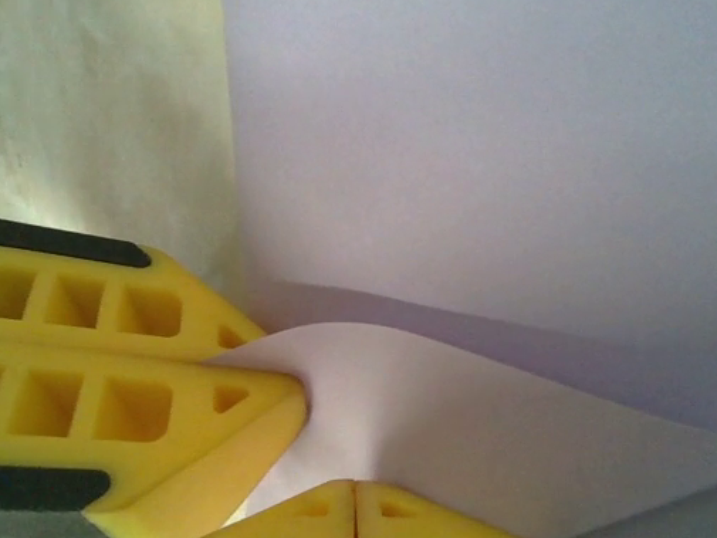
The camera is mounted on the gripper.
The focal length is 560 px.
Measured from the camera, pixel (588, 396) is 6.3 cm away.
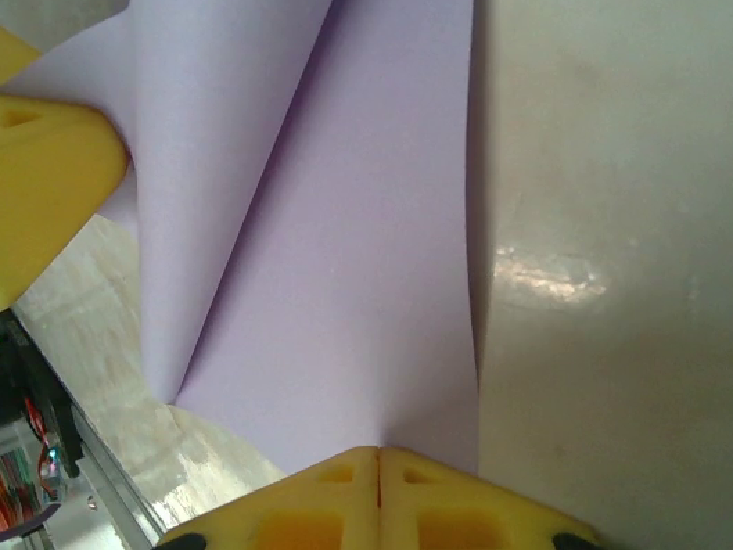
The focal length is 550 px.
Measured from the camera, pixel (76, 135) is 9.6 cm away.
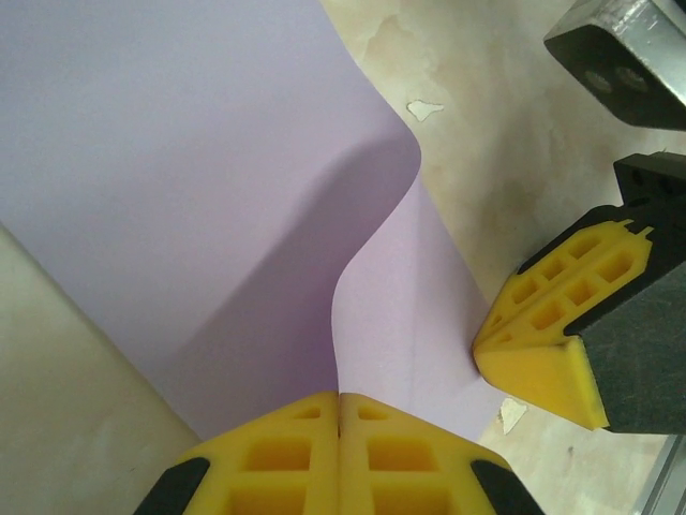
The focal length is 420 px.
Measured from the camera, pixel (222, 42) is 10.5 cm away.
